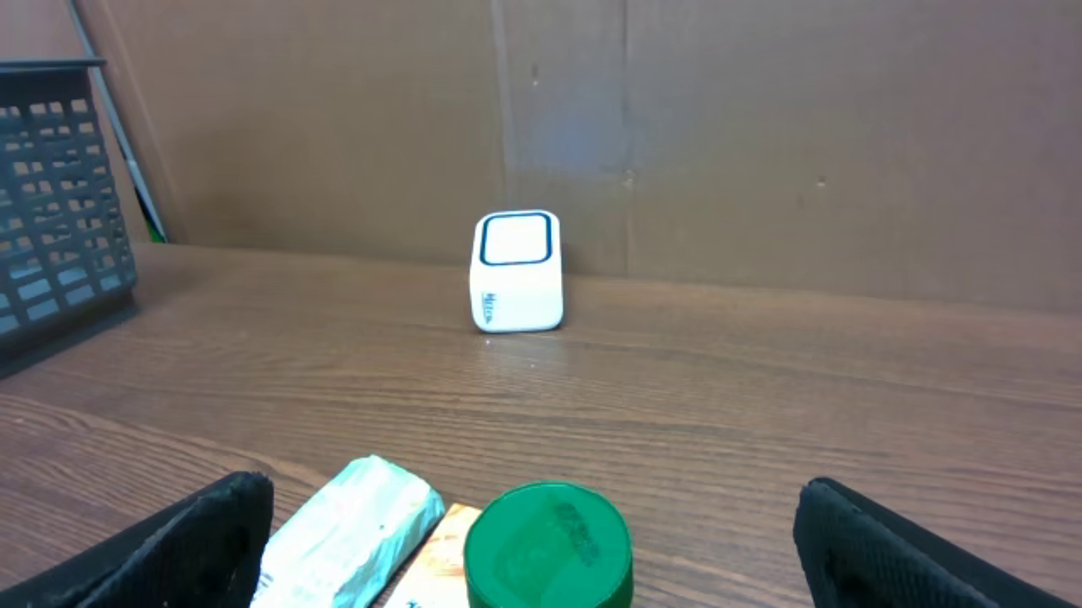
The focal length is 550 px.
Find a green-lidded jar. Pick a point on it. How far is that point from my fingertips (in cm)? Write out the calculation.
Where the fingertips would meet: at (535, 503), depth ≈ 9.5 cm
Green-lidded jar: at (550, 537), depth ≈ 21.5 cm
Forward = object depth - fingertip depth = 21.5 - 9.5 = 12.0 cm
Right of the fingertips ≈ 0.6 cm
Down from the fingertips ≈ 5.8 cm
Distance = √(forward² + right² + down²) = √(12.0² + 0.6² + 5.8²) = 13.3 cm
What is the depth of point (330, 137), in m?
0.736
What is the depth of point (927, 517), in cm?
30.7
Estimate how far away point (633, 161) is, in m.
0.592
